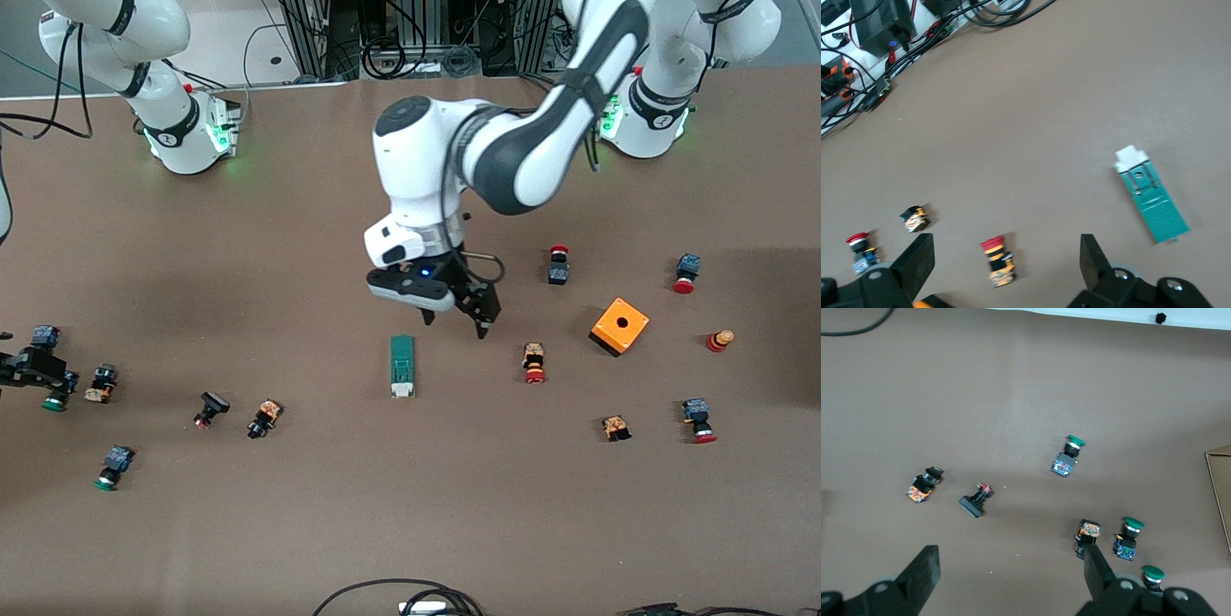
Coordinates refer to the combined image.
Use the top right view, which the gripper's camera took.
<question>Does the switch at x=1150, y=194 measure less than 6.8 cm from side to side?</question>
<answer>Yes.</answer>
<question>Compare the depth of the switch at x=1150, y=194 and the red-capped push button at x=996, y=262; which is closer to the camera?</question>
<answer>The switch.</answer>
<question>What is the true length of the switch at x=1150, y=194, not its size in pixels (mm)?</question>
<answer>135 mm.</answer>
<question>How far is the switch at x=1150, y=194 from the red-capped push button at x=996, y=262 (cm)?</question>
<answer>25.6 cm.</answer>
